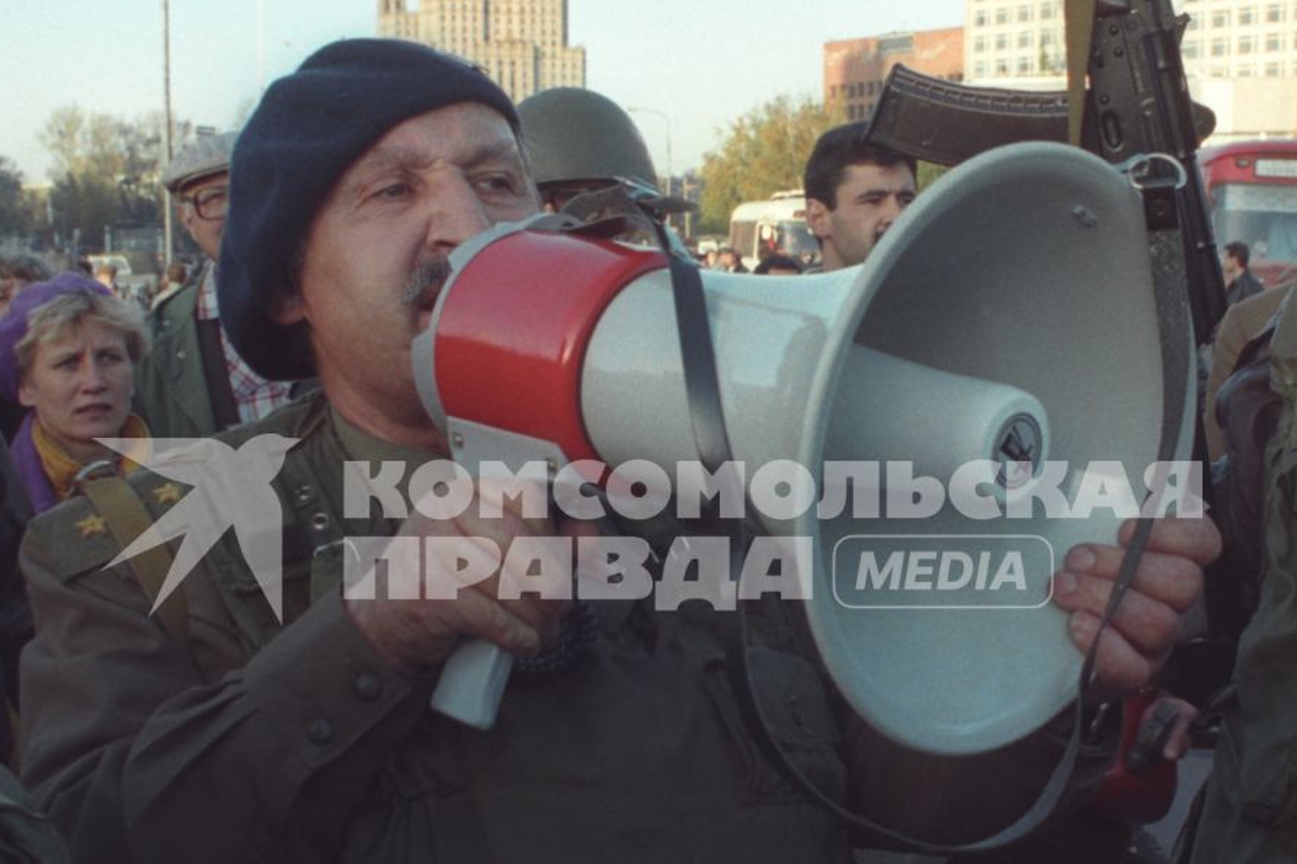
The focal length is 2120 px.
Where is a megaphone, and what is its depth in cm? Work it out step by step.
Position in the image: (846, 400)
Opposite edges: (412, 361), (1181, 454)
Size in pixels = sqrt((1181 - 412)^2 + (454 - 361)^2) = 775 px
Actual size ≈ 38.2 cm
Distance from the camera = focal length * actual size / size in pixels = 2120 * 38.2 / 775 = 104.5 cm
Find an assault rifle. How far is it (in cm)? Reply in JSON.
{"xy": [1098, 42], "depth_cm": 144.2}
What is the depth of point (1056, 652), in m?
1.089
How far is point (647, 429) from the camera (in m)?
0.998
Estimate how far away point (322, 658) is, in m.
1.107
